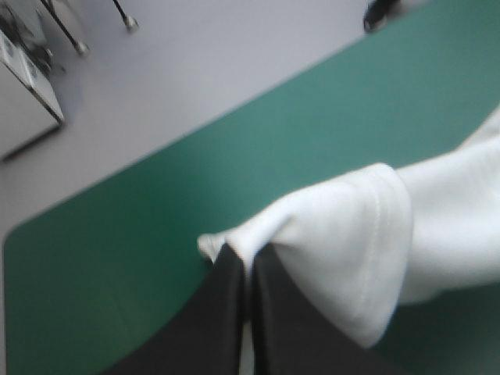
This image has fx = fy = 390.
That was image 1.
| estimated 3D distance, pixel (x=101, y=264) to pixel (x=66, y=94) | 2.107 metres |
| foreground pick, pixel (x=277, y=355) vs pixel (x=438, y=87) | pixel (x=277, y=355) |
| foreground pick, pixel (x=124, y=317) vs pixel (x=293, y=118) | pixel (x=124, y=317) |
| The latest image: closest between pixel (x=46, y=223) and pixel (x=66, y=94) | pixel (x=46, y=223) |
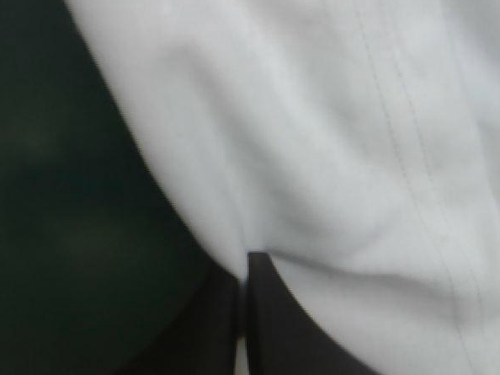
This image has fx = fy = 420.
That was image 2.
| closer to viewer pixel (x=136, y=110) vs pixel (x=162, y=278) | pixel (x=136, y=110) |
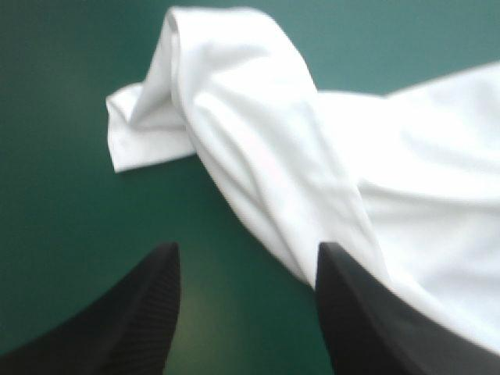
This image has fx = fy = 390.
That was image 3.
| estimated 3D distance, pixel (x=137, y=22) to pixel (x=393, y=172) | 0.193 metres |
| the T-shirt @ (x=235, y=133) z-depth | 0.229 metres |
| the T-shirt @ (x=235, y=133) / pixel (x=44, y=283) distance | 0.177 metres |
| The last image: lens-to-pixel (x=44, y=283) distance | 0.276 metres |
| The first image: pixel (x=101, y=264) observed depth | 0.625 metres |
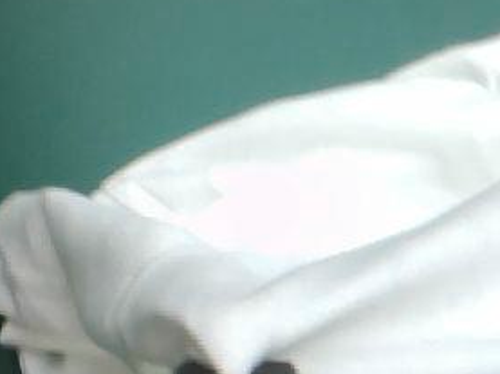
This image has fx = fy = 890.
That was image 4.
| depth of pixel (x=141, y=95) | 0.395 metres |
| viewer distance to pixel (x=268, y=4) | 0.417 metres |
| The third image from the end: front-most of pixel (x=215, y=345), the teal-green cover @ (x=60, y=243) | pixel (x=215, y=345) |
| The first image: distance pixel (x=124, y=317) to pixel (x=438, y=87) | 0.610 metres |
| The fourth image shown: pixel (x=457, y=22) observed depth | 0.416 metres |
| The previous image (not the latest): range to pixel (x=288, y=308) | 0.250 metres |
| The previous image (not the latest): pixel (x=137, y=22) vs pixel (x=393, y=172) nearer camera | pixel (x=393, y=172) |
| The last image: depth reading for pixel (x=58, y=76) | 0.398 metres |
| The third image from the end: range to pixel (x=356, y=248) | 0.120 metres |
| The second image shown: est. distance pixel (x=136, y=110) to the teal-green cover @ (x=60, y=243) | 0.042 metres |
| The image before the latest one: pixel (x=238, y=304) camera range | 0.256 metres |
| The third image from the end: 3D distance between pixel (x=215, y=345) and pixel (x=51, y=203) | 0.059 metres |
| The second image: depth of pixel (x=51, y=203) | 0.105 metres |
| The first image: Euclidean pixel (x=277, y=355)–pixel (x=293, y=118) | 0.643 metres |
